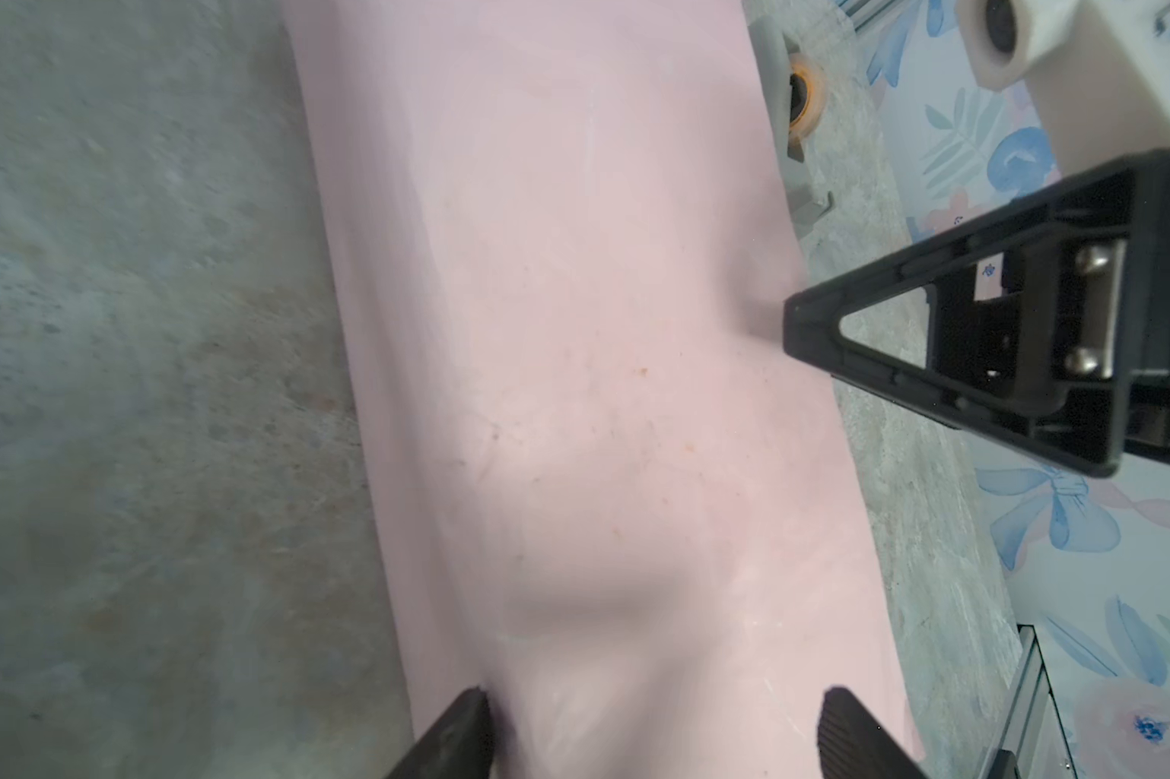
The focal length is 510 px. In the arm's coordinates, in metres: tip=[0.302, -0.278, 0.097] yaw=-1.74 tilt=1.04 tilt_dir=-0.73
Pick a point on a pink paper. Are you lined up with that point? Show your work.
Pink paper: pixel (620, 511)
Where the gripper would land if lowered straight down: (612, 707)
Gap right in the picture ≈ 0.000 m
Gap up in the picture ≈ 0.036 m
Picture right, in the arm's axes = (cos(yaw), sin(yaw)) = (cos(-1.74), sin(-1.74)) = (-0.168, -0.986)
Picture up, in the arm's axes = (-sin(yaw), cos(yaw)) = (0.986, -0.168)
Move = gap right × picture right + gap up × picture up = 0.000 × (-0.168, -0.986) + 0.036 × (0.986, -0.168) = (0.035, -0.006) m
Goal = tip + move = (0.302, -0.278) + (0.035, -0.006) = (0.337, -0.284) m
Length of the move = √(0.035² + (-0.006)²) = 0.036 m
Lined up (within 0.02 m)? 0.036 ≥ 0.02, so no
